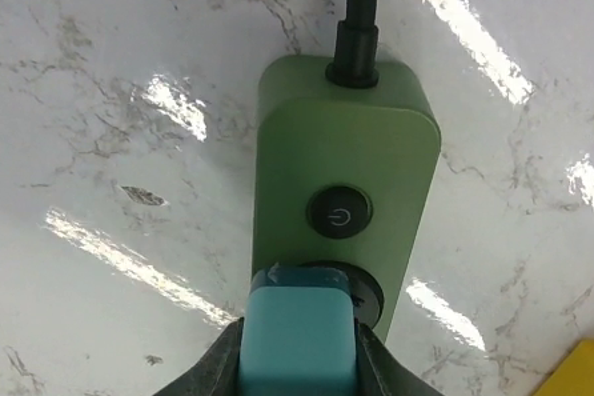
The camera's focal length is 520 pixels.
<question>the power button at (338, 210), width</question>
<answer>1.6 centimetres</answer>
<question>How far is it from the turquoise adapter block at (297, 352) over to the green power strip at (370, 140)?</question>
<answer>5.3 centimetres</answer>
